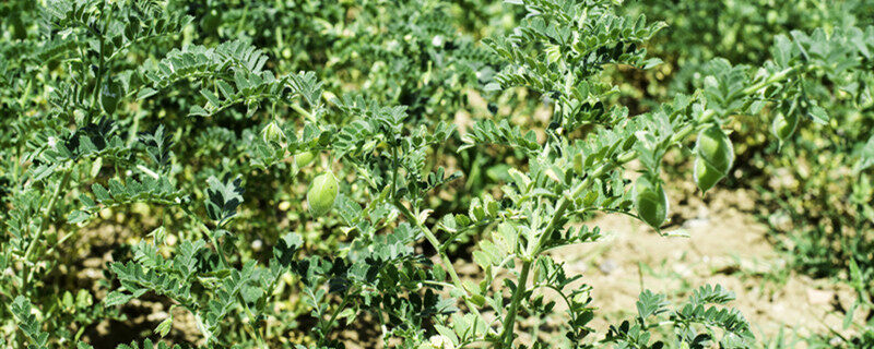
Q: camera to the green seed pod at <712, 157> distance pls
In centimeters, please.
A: 32.1 cm
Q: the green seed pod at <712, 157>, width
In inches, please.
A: 0.5 in
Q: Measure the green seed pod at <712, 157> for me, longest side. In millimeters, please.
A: 23 mm
